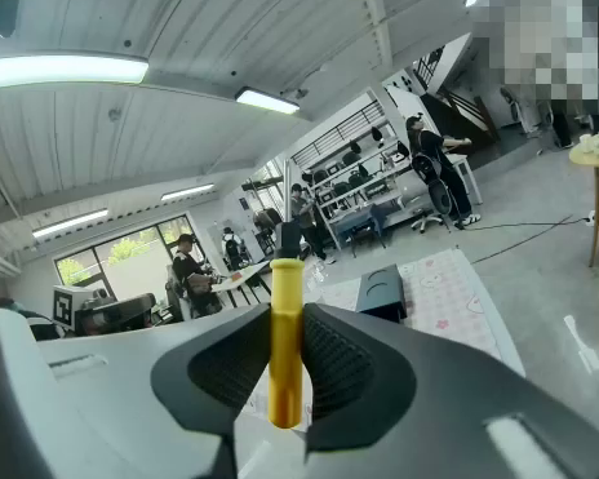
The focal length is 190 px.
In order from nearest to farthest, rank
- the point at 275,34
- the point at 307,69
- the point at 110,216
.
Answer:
1. the point at 275,34
2. the point at 307,69
3. the point at 110,216

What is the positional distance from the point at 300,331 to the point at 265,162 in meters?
4.731

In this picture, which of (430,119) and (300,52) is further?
(430,119)

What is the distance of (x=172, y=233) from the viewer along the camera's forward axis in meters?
4.756

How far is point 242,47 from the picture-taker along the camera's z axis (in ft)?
4.182

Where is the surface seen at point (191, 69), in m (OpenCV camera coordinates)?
(-1.000, -1.557, 1.244)

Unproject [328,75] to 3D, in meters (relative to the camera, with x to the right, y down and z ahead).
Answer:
(0.501, -2.562, 2.434)

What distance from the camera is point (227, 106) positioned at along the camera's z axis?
2.111m

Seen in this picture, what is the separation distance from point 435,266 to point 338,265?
267.7 centimetres

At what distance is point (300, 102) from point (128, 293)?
18.404 ft

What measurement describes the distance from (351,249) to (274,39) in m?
3.389

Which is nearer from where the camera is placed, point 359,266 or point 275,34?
point 275,34

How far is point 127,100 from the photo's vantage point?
1.122 meters

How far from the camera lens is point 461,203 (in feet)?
6.913

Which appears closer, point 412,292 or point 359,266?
point 412,292

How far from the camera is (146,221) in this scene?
4.088 metres

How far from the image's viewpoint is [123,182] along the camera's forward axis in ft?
7.159

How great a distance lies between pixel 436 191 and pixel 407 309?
2.333m

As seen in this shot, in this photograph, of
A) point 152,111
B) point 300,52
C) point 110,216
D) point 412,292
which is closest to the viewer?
point 412,292

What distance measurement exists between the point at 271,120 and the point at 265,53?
157.6 centimetres

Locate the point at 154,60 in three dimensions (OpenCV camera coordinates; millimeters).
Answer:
(-1172, -1407, 925)

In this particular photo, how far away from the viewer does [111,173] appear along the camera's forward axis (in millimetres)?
1928

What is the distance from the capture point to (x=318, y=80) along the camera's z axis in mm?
2471
